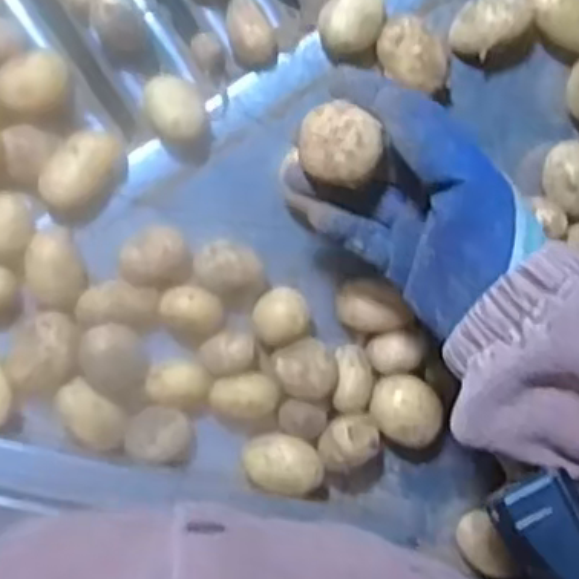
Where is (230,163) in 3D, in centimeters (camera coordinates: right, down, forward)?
(-3.5, -7.6, 55.2)

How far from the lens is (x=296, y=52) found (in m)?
0.547

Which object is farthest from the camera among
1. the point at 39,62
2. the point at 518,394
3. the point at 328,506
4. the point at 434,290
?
the point at 328,506

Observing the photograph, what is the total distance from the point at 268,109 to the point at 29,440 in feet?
0.770

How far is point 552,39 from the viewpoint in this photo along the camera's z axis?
1.830 ft

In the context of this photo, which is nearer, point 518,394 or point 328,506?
point 518,394

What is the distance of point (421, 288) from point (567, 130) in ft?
0.676

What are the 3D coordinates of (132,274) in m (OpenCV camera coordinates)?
(-0.090, -0.008, 0.530)

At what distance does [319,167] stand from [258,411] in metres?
0.163

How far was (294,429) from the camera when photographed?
557 mm

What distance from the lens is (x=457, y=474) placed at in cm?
60.6

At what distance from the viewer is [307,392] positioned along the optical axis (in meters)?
0.548

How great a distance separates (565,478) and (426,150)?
0.155 m

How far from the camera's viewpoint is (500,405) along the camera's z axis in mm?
400

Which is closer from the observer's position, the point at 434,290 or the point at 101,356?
the point at 434,290

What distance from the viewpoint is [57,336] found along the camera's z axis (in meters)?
0.520

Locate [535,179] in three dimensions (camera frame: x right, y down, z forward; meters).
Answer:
(0.158, -0.071, 0.592)

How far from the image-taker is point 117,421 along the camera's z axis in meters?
0.540

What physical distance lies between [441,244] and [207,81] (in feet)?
0.653

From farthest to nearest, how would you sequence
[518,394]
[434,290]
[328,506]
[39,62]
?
[328,506], [39,62], [434,290], [518,394]

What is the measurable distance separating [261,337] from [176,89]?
0.500 ft

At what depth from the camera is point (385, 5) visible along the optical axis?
55.0 centimetres

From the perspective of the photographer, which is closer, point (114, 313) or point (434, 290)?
point (434, 290)
